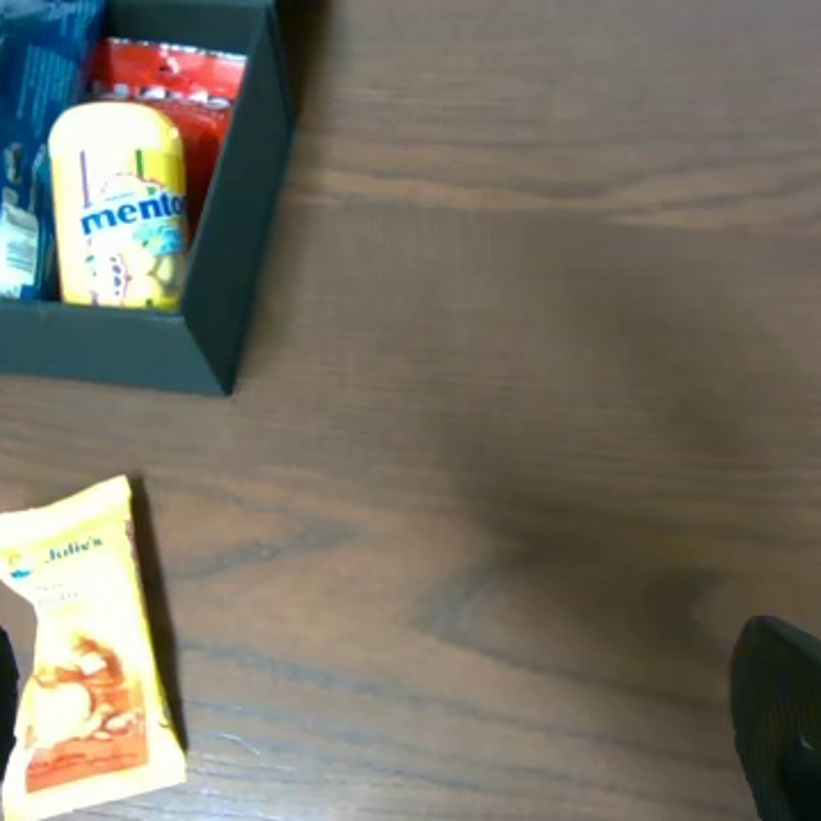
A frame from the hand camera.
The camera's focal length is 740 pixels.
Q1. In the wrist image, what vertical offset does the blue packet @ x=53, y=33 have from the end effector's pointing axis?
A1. 8.8 cm up.

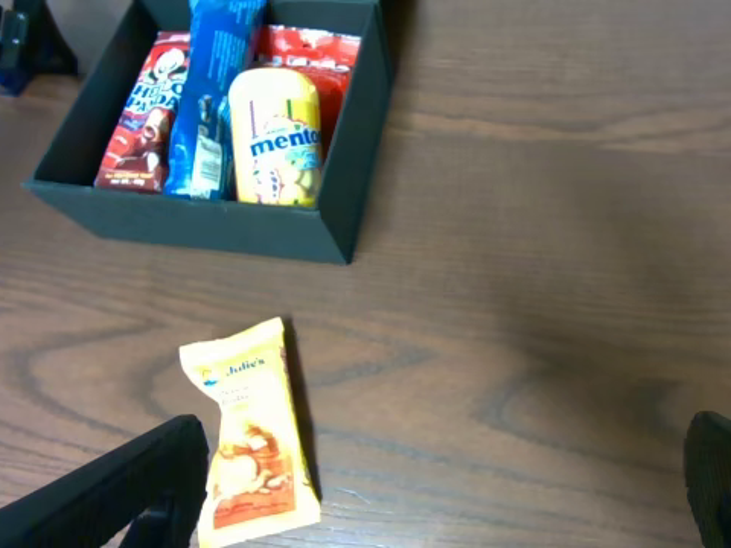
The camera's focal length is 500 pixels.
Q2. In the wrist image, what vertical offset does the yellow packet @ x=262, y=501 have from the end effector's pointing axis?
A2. 16.4 cm down.

